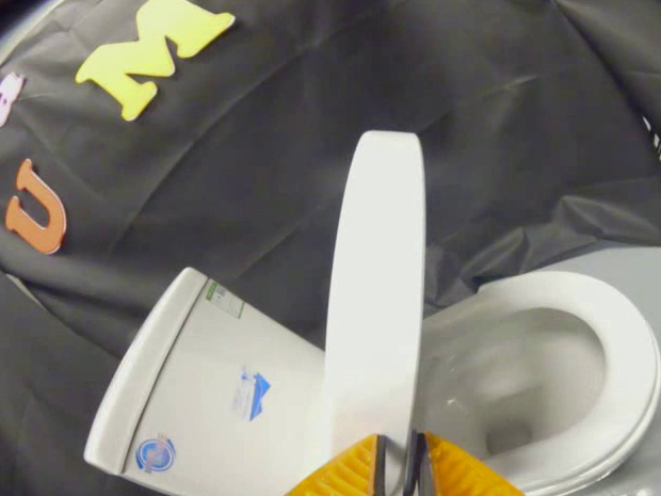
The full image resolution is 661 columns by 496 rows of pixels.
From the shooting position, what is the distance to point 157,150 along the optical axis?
2.610 feet

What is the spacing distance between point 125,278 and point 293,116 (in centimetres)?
76.5

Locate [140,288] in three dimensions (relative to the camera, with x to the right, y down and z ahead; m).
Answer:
(-0.642, 0.122, 1.008)

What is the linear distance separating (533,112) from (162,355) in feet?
3.180

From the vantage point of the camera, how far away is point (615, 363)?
24.6cm

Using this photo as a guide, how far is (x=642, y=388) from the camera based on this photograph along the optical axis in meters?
0.202

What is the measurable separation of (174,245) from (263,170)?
0.373 m

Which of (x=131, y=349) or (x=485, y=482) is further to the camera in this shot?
(x=131, y=349)

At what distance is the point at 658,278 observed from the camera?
518mm

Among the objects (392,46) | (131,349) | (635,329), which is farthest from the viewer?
(392,46)

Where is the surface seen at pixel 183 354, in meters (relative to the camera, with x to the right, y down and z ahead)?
(-0.200, 0.149, 0.404)

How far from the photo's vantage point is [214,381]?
41.1cm

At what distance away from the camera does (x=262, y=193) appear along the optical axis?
907 millimetres

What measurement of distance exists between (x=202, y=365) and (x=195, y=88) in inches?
28.24

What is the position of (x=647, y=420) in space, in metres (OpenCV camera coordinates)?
(0.303, 0.183, 0.180)

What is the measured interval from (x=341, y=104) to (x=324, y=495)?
2.808 ft

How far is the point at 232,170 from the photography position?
85.7cm

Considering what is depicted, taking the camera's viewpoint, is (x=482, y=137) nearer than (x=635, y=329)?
No

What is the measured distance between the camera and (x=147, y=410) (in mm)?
311

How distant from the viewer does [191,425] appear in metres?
0.339

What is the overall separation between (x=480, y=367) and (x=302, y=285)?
0.718 m

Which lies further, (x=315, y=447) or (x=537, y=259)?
(x=537, y=259)

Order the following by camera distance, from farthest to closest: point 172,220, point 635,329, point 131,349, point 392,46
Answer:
point 172,220 > point 392,46 > point 131,349 > point 635,329
